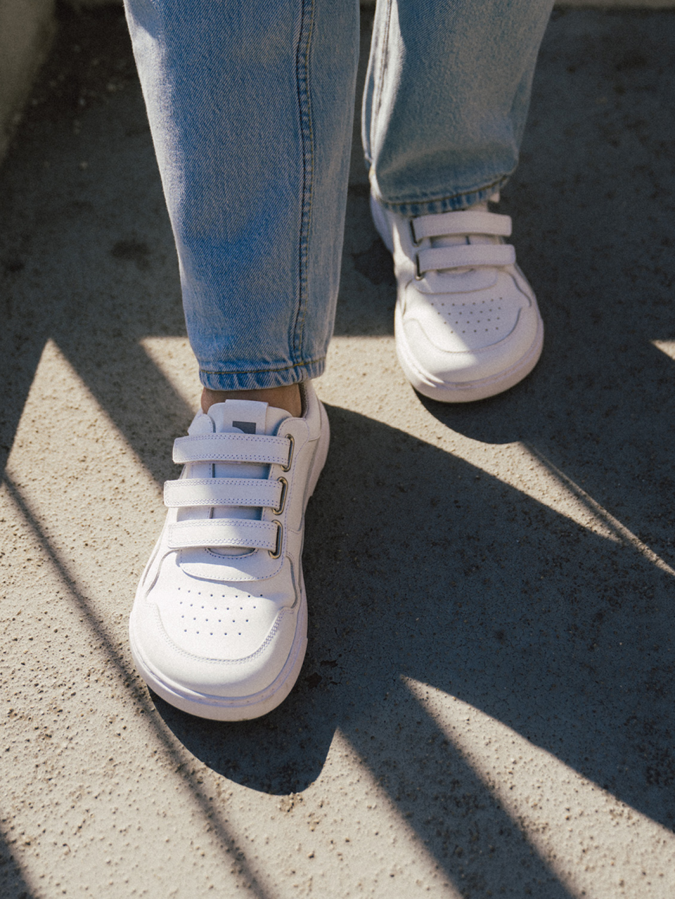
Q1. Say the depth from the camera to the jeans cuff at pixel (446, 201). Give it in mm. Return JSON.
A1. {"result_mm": 680}

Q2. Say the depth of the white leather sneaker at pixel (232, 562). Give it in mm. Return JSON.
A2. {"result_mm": 545}

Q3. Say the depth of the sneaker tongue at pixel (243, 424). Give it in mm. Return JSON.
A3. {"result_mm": 559}

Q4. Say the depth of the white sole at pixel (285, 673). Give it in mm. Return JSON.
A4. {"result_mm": 539}

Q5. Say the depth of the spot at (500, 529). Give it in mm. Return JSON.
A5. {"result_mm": 622}

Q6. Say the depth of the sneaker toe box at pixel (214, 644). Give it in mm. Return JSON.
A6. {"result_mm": 532}

